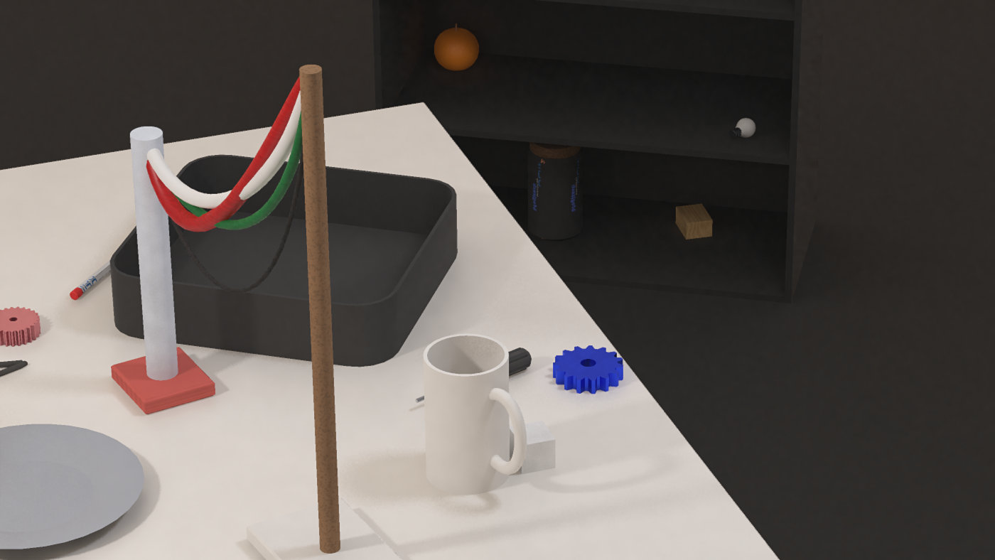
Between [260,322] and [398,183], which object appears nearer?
[260,322]

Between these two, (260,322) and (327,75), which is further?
(327,75)

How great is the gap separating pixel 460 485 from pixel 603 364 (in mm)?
217

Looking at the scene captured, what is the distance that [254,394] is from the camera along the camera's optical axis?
2786mm

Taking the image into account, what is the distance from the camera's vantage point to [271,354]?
9.320ft

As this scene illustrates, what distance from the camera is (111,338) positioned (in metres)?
2.87

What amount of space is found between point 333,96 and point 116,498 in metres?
2.27

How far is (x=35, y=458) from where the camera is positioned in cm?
269.0

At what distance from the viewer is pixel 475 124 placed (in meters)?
4.28

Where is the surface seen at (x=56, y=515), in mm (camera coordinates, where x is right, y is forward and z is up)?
(-347, 2615, -186)

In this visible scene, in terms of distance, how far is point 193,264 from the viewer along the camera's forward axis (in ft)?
9.79

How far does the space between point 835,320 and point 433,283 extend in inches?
55.22

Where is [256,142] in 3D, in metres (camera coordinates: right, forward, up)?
(-0.233, 3.206, 0.133)

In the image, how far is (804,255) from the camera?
4392 millimetres

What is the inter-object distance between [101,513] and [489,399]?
0.32 m

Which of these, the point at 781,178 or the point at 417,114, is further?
the point at 781,178

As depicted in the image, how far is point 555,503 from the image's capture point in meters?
2.63
